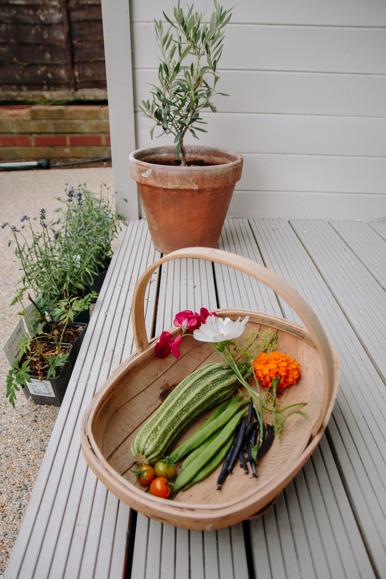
The segment joining the green runner bean seen at column 207, row 451 and the terracotta plant pot seen at column 186, row 194 has a length of 670 millimeters.
From the look of it, the green runner bean seen at column 207, row 451 is 525 millimeters from the camera.
The camera's distance to the terracotta plant pot seen at column 186, row 194 comes out to 1015 millimeters.
The camera is separated from pixel column 63, row 430 by 642 millimeters.
The black plastic plant pot seen at column 60, row 381 appears at a camera distance of 748 millimeters.
